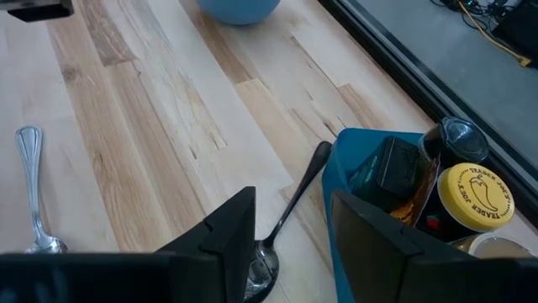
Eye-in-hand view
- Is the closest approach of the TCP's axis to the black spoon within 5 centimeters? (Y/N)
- N
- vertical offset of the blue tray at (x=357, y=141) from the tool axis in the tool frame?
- down by 2.8 centimeters
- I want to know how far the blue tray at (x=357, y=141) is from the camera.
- ~26.8 centimeters
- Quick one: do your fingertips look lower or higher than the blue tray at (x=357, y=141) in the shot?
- lower
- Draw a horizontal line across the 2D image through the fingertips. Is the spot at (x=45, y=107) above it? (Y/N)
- Y
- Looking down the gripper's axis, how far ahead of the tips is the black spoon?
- ~8.5 centimeters
